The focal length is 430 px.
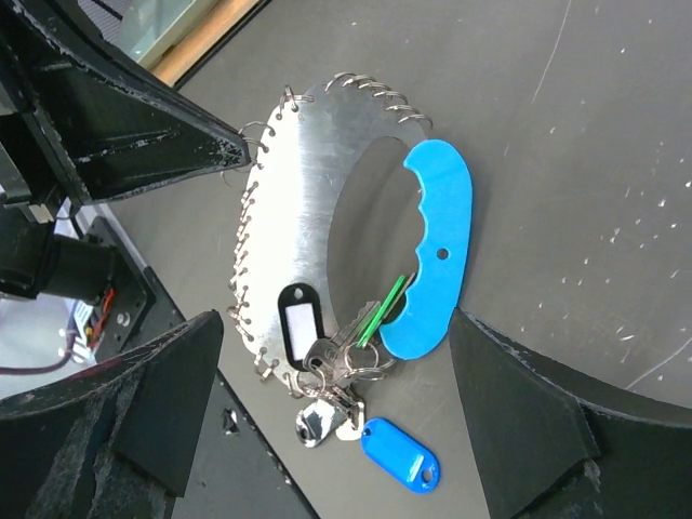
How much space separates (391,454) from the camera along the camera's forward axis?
223 millimetres

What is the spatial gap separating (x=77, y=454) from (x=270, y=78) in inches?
14.84

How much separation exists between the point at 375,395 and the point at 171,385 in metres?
0.16

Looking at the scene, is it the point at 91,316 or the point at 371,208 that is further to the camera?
the point at 91,316

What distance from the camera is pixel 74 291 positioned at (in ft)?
1.40

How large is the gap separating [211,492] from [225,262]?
0.17m

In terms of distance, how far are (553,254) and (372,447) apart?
13.8 cm

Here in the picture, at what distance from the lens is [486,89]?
0.817ft

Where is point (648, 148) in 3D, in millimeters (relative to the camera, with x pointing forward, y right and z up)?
(191, 138, 52)

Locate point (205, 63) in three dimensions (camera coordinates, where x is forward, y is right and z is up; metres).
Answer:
(0.470, -0.156, 0.223)

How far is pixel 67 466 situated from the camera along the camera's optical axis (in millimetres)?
66

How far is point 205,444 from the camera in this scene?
31.3cm

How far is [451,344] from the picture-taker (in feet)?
0.49

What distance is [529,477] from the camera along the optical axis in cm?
8.8

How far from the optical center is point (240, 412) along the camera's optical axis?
302 mm

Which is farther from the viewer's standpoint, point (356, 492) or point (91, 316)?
point (91, 316)

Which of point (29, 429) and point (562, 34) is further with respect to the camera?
point (562, 34)

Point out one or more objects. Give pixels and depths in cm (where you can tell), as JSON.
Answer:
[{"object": "blue handle", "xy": [438, 249], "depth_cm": 22.3}, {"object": "keyring", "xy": [362, 358]}, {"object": "crescent-shaped metal key holder", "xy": [302, 184], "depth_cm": 22.8}, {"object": "keys", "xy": [337, 368], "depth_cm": 22.4}]
